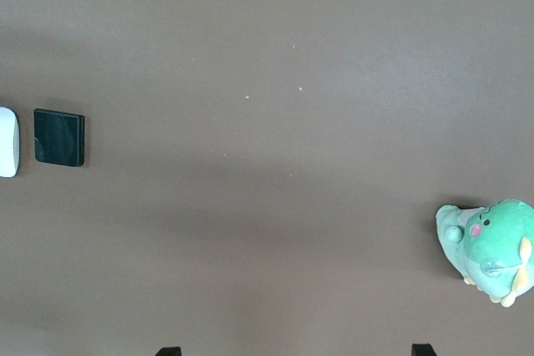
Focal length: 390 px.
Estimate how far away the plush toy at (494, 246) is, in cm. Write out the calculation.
Physical span ≈ 12.1 cm
Opposite edges: (491, 205), (500, 301)
Span in pixels = √((500 − 491)² + (301 − 205)²) = 96 px
Depth = focal length × physical span / span in pixels = 390 × 12.1 / 96 = 49.2 cm
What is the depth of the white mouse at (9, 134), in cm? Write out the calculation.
Physical span ≈ 10.7 cm
Opposite edges: (9, 110), (9, 176)
Span in pixels = 176 − 110 = 66 px
Depth = focal length × physical span / span in pixels = 390 × 10.7 / 66 = 63.2 cm
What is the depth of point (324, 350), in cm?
69.5
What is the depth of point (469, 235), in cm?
49.7
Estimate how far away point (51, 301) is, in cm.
70.3
